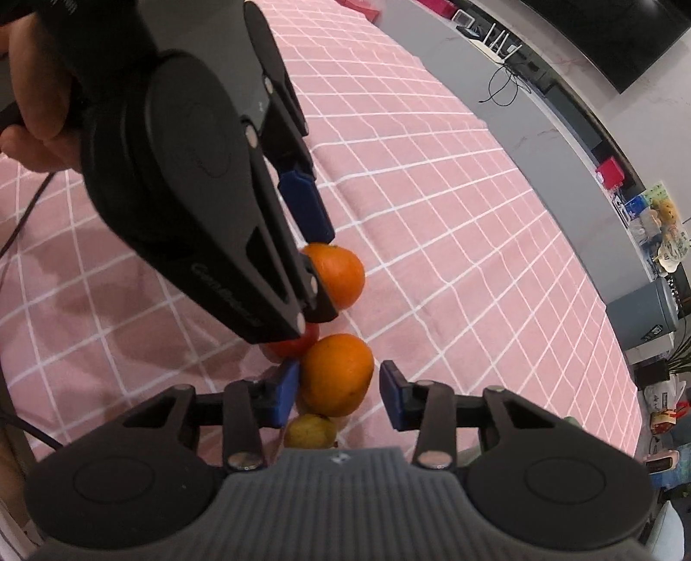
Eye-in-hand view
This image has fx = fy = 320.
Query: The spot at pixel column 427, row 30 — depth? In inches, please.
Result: 54.1 inches
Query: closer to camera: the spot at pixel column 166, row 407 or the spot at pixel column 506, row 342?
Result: the spot at pixel column 166, row 407
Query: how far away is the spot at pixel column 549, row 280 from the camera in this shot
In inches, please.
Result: 13.2 inches
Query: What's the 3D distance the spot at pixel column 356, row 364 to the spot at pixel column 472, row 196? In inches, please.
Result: 10.4 inches
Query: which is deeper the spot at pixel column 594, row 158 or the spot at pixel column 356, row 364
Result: the spot at pixel column 594, row 158
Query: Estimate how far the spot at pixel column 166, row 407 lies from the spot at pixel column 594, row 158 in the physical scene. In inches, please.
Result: 79.9 inches
